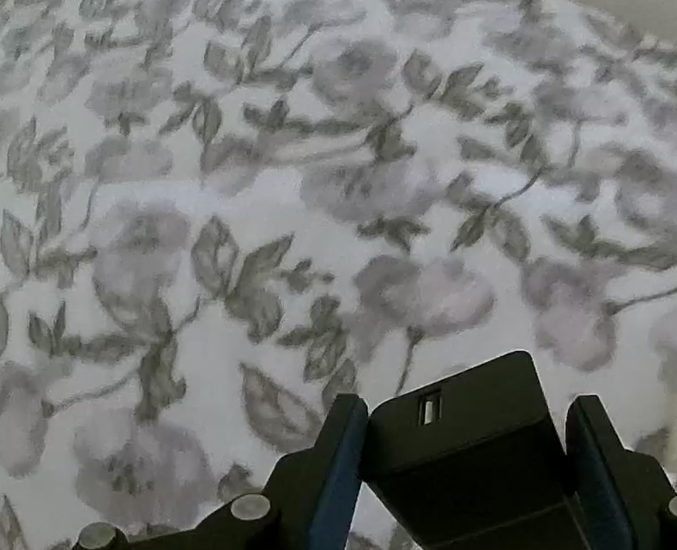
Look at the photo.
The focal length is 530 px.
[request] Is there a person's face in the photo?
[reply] No, there isn't.
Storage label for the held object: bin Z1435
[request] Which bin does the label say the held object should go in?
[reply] The label says it should go in bin Z1435.
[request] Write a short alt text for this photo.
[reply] A gripper holds a black block-shaped object with a small slot above fabric printed with flowers and leaves.
[request] How do the floral bedsheet seen at [190, 198] and the black USB charger seen at [479, 492] compare, which is closer to the camera? Answer in a sentence.
[reply] The nearer one is the black USB charger.
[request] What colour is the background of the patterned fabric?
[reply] The background of the fabric is white.
